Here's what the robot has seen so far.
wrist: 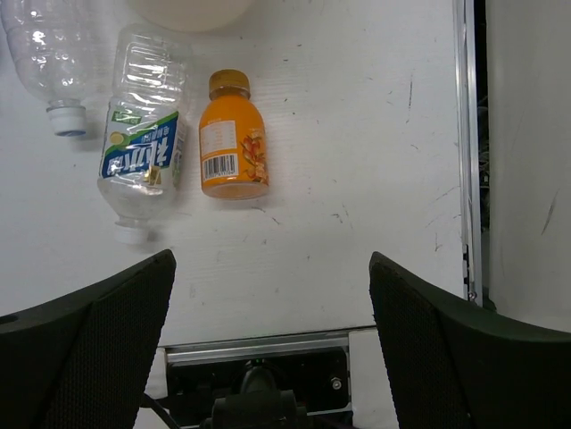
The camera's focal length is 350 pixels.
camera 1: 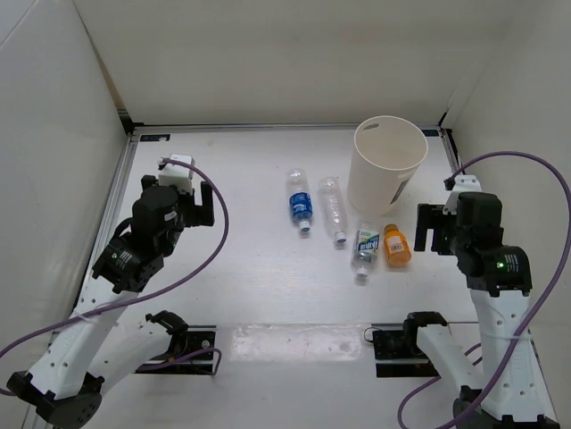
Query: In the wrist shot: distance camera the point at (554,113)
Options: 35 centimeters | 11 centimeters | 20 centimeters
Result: 35 centimeters
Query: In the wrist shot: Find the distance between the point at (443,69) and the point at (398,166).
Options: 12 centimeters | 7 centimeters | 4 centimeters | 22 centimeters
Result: 12 centimeters
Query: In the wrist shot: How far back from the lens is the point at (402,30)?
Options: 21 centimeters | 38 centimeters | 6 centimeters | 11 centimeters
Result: 38 centimeters
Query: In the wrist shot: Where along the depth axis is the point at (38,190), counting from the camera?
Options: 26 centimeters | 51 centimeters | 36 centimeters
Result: 36 centimeters
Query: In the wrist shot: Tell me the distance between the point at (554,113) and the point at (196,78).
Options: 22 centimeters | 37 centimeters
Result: 37 centimeters
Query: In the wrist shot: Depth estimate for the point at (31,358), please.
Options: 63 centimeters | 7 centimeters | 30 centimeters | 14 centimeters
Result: 7 centimeters
